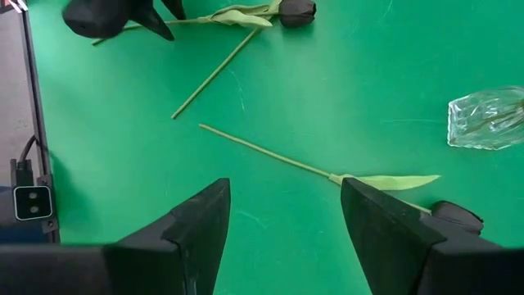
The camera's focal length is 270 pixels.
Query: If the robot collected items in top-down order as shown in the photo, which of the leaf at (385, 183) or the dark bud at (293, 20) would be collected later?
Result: the leaf
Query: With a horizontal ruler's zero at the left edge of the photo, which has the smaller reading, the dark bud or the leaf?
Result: the dark bud
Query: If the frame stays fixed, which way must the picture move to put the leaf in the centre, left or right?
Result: left
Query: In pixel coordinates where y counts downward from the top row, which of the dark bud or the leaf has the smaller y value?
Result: the dark bud
